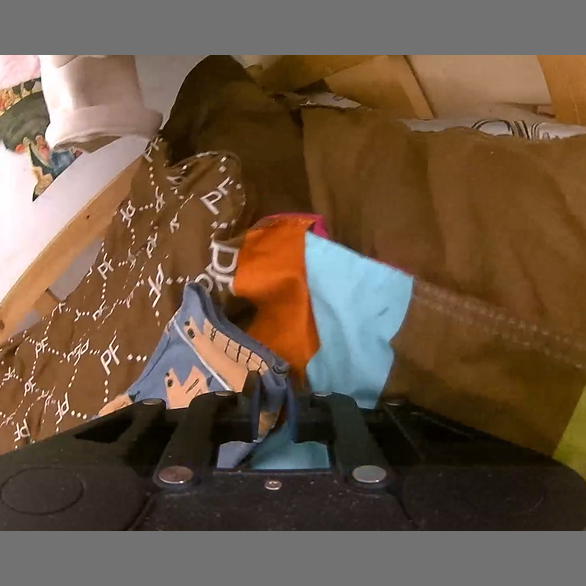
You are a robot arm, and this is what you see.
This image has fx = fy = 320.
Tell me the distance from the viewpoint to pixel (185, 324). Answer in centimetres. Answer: 21.3 centimetres
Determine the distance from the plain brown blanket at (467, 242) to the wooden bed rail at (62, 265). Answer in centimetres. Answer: 59.5 centimetres
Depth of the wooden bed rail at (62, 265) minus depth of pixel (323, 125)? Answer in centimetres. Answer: 25.0 centimetres
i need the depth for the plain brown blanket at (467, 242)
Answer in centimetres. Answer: 9.6 centimetres
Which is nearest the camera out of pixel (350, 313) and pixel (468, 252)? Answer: pixel (468, 252)
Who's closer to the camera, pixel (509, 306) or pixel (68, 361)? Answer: pixel (509, 306)
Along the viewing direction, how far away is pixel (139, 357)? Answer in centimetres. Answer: 27.8 centimetres
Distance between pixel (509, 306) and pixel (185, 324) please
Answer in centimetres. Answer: 19.0 centimetres
